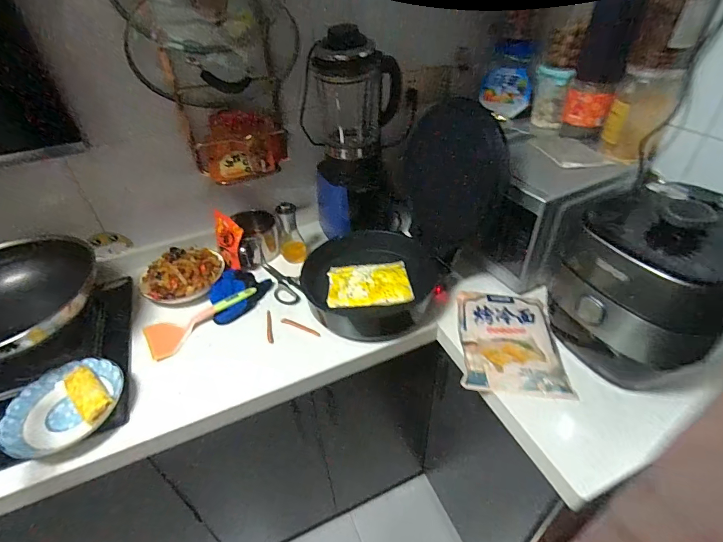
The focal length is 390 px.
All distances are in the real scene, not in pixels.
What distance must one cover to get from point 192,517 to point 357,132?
1276 mm

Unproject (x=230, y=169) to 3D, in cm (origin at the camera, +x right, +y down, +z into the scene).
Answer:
(-31.2, -24.3, 92.5)

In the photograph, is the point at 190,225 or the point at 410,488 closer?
the point at 190,225

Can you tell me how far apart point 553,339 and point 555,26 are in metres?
0.719

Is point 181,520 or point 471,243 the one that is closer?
point 471,243

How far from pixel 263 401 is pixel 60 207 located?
2.279 ft

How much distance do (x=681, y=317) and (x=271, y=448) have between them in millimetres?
1225

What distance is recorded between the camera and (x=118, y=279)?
1.003 meters

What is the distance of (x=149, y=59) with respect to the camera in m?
0.800

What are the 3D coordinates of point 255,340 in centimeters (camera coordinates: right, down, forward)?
(-23.5, 15.4, 85.2)

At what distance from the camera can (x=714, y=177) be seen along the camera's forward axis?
2.580 ft

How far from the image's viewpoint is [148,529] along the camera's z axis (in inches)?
47.52

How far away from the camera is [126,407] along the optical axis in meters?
0.742

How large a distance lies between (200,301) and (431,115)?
0.694m

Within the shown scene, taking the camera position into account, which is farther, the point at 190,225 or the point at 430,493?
the point at 430,493

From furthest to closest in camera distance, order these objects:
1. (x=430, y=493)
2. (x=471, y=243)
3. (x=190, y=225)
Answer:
(x=430, y=493), (x=190, y=225), (x=471, y=243)

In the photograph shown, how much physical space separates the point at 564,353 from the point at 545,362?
71mm

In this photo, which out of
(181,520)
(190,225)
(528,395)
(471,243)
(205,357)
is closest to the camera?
(528,395)

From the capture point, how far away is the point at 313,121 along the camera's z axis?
0.944 meters

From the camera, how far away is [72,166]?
35.42 inches

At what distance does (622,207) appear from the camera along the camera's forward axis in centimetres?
65.2

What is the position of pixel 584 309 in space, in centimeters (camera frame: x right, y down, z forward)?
(38.4, 6.7, 66.6)

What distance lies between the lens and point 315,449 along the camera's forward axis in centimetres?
140.9
